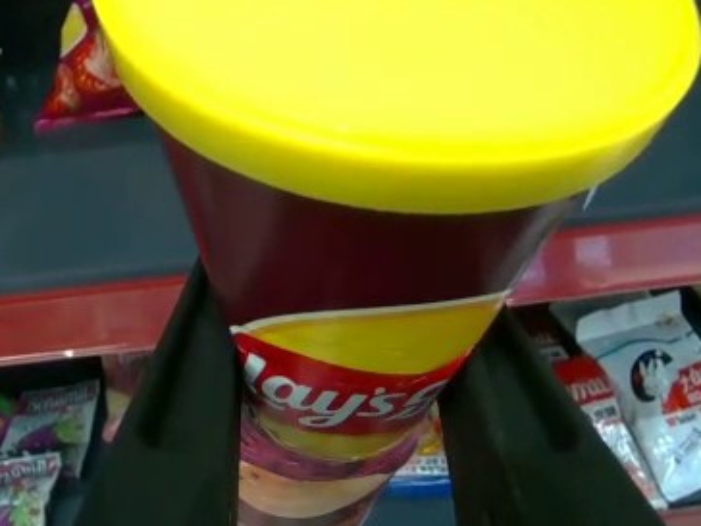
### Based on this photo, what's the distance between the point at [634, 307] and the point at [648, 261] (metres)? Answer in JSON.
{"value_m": 0.461}

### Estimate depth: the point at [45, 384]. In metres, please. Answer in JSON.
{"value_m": 0.764}

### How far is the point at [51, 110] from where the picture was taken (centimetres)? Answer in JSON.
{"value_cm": 43.7}

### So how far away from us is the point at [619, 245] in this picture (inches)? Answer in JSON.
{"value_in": 13.2}

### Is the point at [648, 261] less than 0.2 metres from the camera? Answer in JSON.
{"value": false}

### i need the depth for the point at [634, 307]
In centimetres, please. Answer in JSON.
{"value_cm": 76.4}

